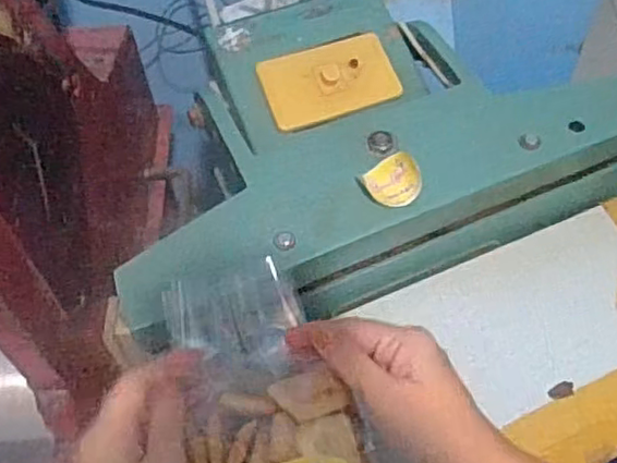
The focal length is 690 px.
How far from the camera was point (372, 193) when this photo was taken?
1.654ft

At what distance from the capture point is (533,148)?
0.53 metres

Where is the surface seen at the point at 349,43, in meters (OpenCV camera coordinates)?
(0.037, -0.169, 0.603)

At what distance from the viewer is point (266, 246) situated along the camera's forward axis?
48.1 cm

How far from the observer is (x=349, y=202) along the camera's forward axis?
514 millimetres

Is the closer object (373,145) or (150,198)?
(373,145)

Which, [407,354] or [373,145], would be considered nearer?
[407,354]

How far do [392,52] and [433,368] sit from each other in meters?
0.33

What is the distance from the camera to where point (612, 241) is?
0.58 metres

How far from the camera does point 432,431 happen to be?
1.250ft

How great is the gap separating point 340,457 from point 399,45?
390 mm

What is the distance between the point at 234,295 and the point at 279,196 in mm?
94

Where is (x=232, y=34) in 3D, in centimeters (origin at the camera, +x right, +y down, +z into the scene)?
(-6.9, -17.9, 61.2)

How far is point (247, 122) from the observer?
1.961ft

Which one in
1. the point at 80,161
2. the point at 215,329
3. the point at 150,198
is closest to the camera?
the point at 215,329

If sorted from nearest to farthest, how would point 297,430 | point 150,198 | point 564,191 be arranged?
1. point 297,430
2. point 564,191
3. point 150,198

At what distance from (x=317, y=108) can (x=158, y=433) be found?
304 mm

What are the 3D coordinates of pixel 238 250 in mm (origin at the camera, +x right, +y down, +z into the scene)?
(-48, 12, 478)

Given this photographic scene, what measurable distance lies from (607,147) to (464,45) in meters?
0.52

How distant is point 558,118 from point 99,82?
475 mm

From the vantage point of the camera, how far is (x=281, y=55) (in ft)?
1.96

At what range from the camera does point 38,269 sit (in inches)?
22.31

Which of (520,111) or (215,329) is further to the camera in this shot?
(520,111)
